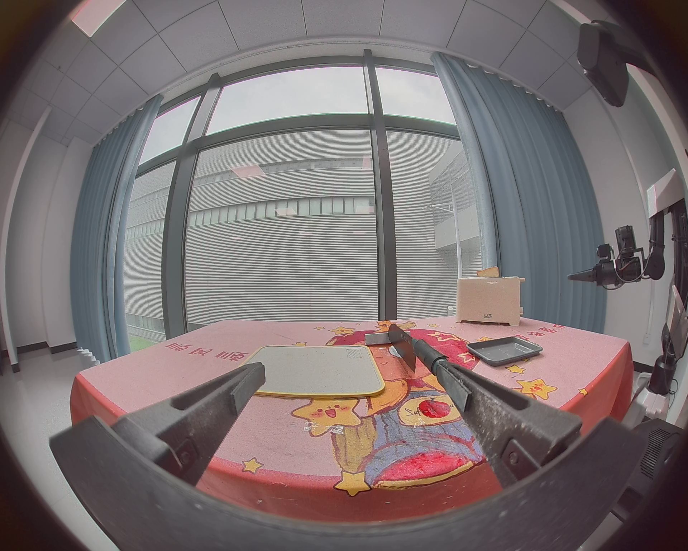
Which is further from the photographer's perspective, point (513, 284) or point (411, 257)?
point (411, 257)

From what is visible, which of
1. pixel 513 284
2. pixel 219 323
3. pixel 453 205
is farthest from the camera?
pixel 453 205

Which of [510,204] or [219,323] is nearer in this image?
[219,323]

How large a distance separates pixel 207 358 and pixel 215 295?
96.9cm

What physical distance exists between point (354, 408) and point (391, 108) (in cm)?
169.1

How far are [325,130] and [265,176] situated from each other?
53.6 cm

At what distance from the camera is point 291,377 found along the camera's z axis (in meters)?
0.282

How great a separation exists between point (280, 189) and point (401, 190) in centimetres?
76.7

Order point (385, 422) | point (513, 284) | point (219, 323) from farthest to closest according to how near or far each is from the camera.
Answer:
point (219, 323), point (513, 284), point (385, 422)

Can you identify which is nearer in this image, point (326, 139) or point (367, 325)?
point (367, 325)

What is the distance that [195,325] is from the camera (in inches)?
43.41

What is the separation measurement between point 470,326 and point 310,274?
848 mm

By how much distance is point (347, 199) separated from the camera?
110.3 centimetres

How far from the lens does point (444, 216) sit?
3.528 ft

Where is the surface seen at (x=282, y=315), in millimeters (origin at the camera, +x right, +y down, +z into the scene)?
(-371, 261, 1090)

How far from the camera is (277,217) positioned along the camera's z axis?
43.53 inches

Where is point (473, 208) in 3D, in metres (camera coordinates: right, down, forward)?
(0.876, -0.430, 1.064)

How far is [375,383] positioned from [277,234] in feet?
3.413

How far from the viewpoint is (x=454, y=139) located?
3.602 ft

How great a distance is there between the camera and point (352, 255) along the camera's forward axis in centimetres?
109.3

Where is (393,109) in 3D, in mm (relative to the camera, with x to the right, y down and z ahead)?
(374, -1215, 1097)

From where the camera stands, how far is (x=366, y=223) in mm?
1097

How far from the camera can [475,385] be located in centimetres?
6.9
